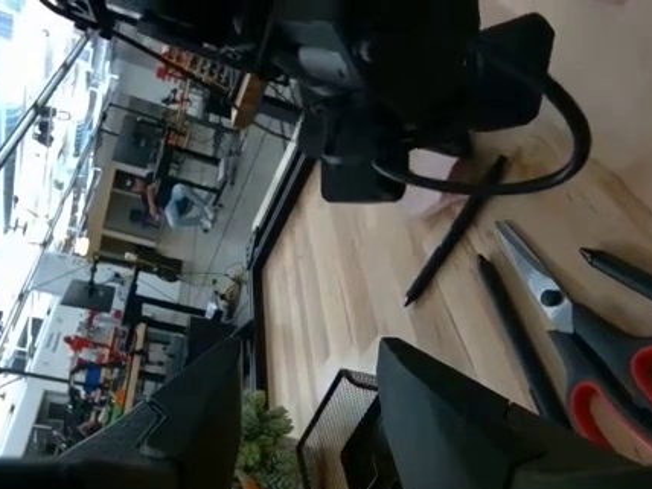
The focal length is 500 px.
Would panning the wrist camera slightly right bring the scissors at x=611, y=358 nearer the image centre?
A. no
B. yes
B
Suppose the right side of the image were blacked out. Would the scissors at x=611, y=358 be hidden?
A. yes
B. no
A
